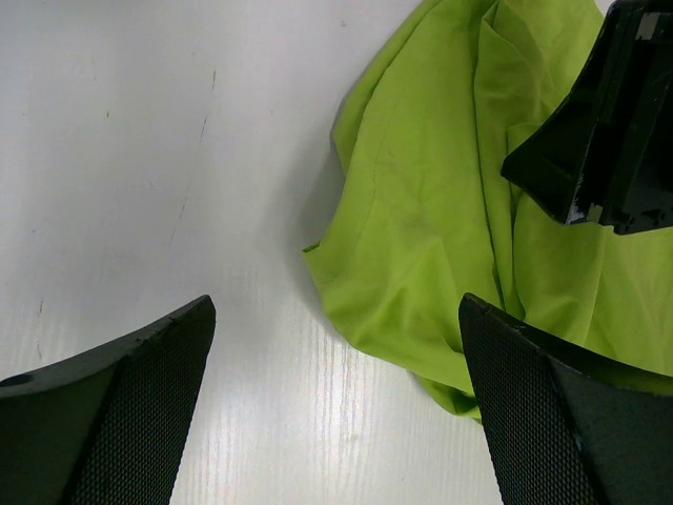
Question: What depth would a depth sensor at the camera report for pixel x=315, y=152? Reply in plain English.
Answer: That's 0.237m.

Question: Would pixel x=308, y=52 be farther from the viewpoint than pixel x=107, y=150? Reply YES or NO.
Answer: YES.

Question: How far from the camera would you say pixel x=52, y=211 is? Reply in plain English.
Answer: Its depth is about 0.189m.

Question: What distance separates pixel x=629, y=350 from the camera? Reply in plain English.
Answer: I'd estimate 0.289m.

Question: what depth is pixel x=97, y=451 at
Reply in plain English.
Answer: It's roughly 0.079m from the lens.

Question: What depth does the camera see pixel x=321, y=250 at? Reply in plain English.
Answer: It's about 0.217m away.

